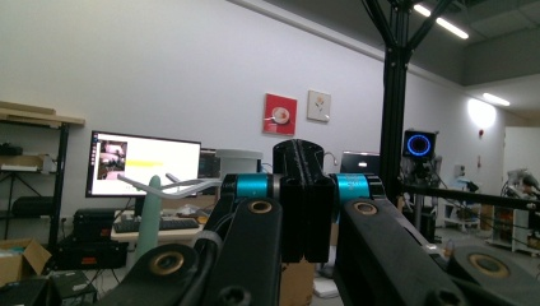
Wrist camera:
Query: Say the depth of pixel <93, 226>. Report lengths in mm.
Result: 2387 millimeters
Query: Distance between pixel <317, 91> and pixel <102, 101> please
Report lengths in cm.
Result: 251.2 centimeters
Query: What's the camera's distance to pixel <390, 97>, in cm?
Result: 140.9 centimeters
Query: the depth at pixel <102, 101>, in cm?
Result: 260.6 centimeters
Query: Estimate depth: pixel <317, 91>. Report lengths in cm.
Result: 371.7 centimeters
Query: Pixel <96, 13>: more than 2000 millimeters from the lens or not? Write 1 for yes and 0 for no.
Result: 1
